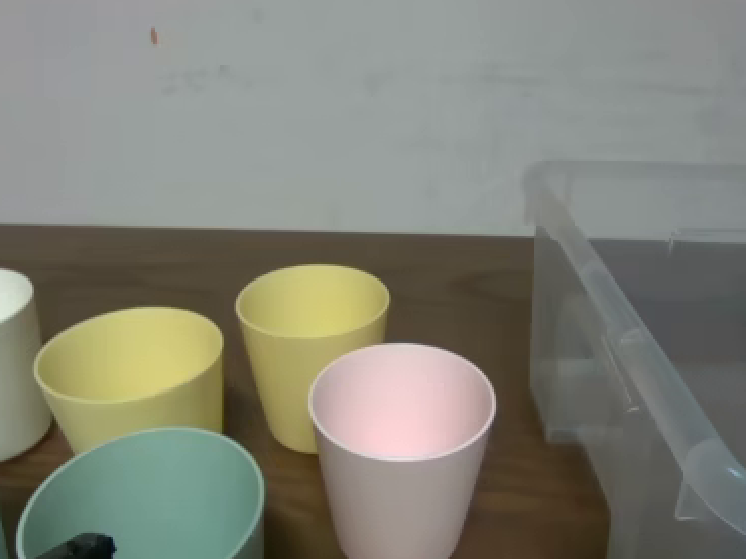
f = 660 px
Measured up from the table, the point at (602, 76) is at 0.145 meters.
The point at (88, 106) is 0.108 meters above the table.
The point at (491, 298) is 0.000 meters above the table.
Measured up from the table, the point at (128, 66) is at 0.140 meters.
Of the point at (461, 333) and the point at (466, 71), the point at (461, 333) is lower.
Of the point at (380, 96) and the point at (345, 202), the point at (345, 202) is lower.
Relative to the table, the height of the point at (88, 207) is 0.018 meters.
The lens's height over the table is 0.246 meters.
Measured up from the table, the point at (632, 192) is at 0.121 meters.
